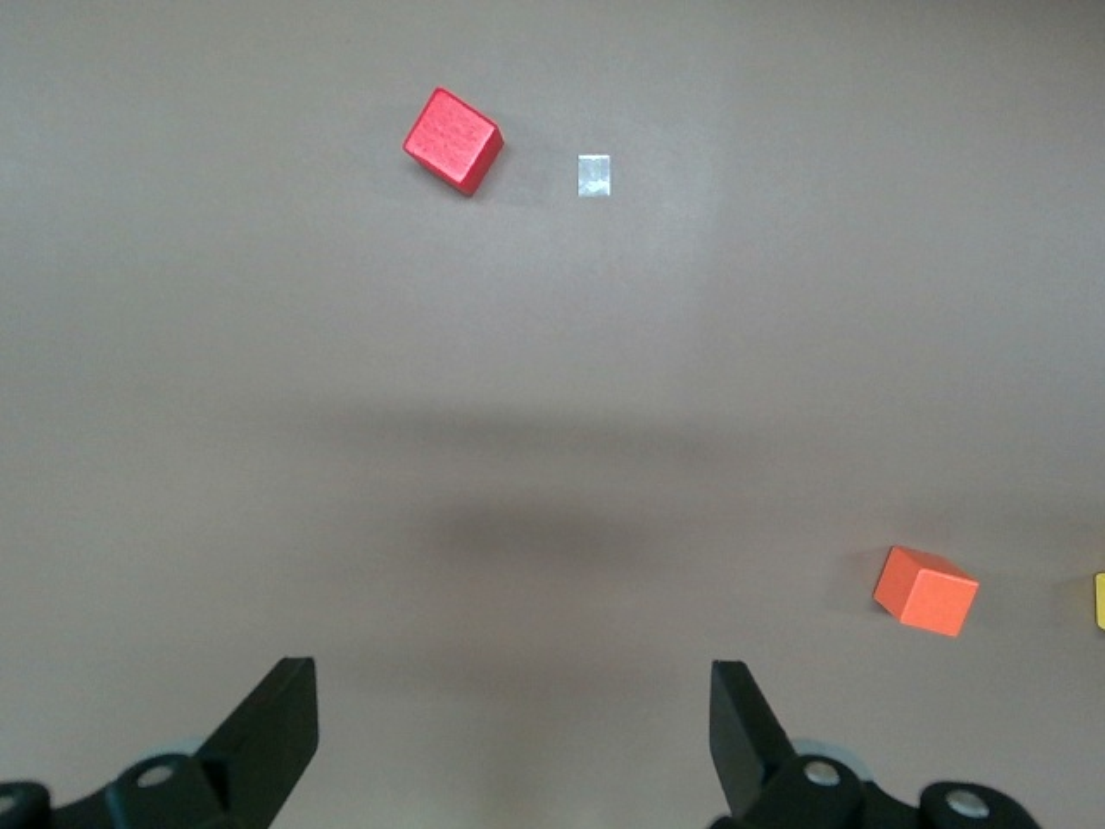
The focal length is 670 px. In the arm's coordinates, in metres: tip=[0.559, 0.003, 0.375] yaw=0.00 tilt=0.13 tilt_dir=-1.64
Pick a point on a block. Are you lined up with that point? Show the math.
Block: pixel (454, 139)
Going straight down, the gripper lands at: (549, 395)
Offset right in the picture ~ -0.059 m
Offset up in the picture ~ 0.187 m
Picture right, in the arm's axes = (cos(yaw), sin(yaw)) = (cos(0.00), sin(0.00)) = (1.000, 0.000)
Picture up, in the arm's axes = (-sin(yaw), cos(yaw)) = (0.000, 1.000)
Move = offset right * picture right + offset up * picture up = -0.059 * (1.000, 0.000) + 0.187 * (0.000, 1.000) = (-0.059, 0.187) m
New position = tip + move = (0.559, 0.003) + (-0.059, 0.187) = (0.500, 0.190) m
Length of the move = sqrt((-0.059)**2 + 0.187**2) = 0.196 m
Lined up (within 0.02 m)? 0.196 >= 0.02, so no
